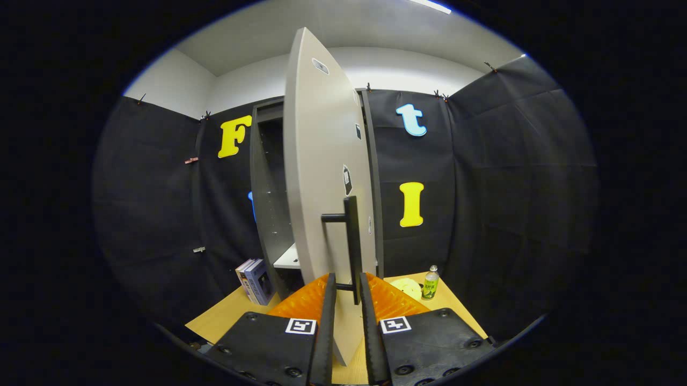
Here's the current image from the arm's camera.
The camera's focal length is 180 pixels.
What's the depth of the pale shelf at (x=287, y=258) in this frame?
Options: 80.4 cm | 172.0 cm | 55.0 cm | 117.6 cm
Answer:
55.0 cm
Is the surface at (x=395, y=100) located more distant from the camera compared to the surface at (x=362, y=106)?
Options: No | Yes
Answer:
Yes
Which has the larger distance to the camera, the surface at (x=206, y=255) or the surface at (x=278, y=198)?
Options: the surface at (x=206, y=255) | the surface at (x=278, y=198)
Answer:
the surface at (x=206, y=255)
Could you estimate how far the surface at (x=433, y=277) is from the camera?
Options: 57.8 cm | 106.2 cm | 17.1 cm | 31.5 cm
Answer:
57.8 cm
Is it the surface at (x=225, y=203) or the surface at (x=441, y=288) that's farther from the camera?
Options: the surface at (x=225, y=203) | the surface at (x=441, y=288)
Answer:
the surface at (x=225, y=203)
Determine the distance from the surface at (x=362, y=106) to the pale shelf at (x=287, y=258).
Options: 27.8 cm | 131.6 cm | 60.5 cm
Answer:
60.5 cm
